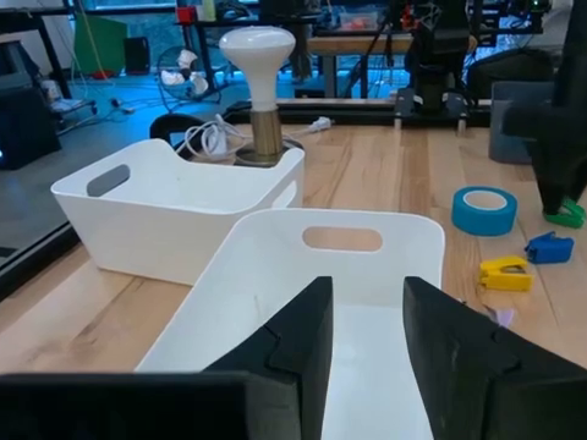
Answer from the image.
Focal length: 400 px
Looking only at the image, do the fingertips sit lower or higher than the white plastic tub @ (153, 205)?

Lower.

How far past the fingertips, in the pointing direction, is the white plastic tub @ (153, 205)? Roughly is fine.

183 millimeters.

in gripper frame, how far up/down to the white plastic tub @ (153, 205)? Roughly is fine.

Down 32 millimeters.

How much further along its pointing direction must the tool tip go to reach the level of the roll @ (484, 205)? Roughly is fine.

282 millimeters.

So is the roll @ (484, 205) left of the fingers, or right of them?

Right.

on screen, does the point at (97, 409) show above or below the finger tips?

Below.

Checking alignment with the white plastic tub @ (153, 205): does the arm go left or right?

Left.

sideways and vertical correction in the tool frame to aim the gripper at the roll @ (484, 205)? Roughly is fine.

Right 139 millimeters and down 62 millimeters.

